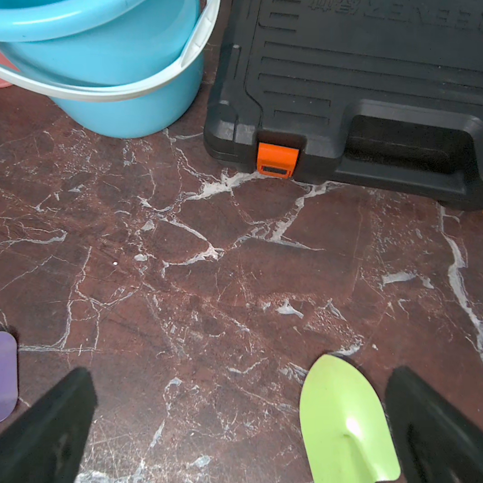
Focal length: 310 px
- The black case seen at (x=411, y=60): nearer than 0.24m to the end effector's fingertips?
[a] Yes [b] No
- [b] No
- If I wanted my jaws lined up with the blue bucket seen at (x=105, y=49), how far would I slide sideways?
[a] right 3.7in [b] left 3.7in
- [b] left 3.7in
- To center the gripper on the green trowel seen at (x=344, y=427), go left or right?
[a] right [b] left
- [a] right
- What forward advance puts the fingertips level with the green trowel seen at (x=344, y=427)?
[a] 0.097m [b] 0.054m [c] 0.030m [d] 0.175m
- [a] 0.097m
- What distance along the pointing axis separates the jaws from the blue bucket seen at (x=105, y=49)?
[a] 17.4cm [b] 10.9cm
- [a] 17.4cm
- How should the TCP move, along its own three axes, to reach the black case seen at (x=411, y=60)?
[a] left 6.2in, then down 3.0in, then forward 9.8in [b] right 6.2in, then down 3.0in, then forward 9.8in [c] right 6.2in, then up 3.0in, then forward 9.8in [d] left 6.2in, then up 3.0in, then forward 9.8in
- [c] right 6.2in, then up 3.0in, then forward 9.8in
